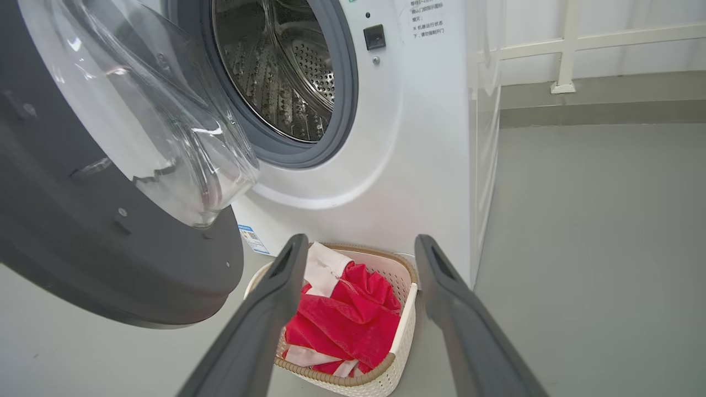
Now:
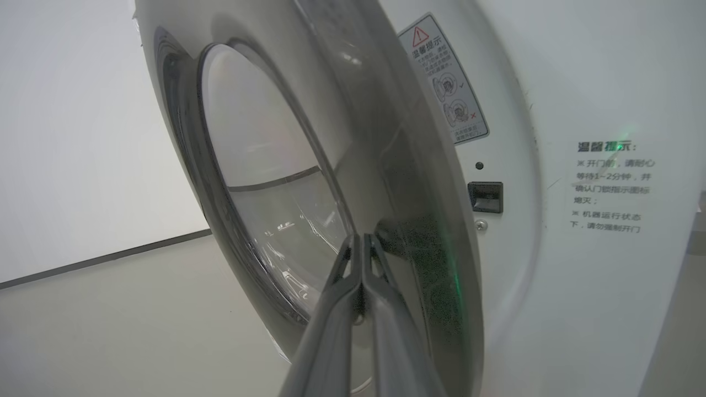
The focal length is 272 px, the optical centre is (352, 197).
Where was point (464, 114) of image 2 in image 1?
out of view
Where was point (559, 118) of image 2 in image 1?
out of view
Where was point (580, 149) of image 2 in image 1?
out of view
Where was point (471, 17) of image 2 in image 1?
out of view
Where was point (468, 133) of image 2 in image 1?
out of view
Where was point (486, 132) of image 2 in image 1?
out of view
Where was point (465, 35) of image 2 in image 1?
out of view
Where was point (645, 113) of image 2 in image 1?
out of view
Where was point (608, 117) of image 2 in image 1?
out of view
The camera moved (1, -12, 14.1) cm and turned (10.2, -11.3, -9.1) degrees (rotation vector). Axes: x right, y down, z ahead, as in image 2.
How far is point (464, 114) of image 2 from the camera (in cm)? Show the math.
Match in image 1: out of view, so can't triangulate
Depth by eye ≈ 16.0 cm
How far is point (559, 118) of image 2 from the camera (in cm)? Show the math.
Match in image 1: out of view, so can't triangulate
Depth by eye ≈ 12.2 cm
